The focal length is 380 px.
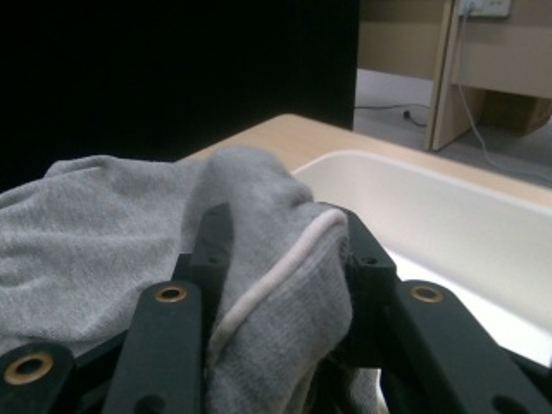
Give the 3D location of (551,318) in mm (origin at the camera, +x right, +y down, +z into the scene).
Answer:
(211, 86, 309)

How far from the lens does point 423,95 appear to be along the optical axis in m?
2.40

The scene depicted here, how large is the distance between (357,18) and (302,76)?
0.37 meters

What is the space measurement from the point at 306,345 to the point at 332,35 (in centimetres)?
166.7

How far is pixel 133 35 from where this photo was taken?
0.96 metres

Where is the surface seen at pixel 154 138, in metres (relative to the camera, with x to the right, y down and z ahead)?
(-0.371, -0.208, 1.110)

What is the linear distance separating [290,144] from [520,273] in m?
0.40

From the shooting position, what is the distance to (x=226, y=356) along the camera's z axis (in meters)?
0.06

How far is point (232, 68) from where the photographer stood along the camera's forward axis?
125.4 centimetres

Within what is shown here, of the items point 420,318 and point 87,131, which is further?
point 87,131

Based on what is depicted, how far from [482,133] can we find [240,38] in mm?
1361

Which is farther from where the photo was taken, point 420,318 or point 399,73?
point 399,73

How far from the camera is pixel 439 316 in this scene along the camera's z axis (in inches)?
2.65

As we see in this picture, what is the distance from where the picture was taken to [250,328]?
65 mm

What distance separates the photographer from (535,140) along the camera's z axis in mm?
1853

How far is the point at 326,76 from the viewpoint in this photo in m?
1.63

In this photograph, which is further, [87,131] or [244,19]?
[244,19]
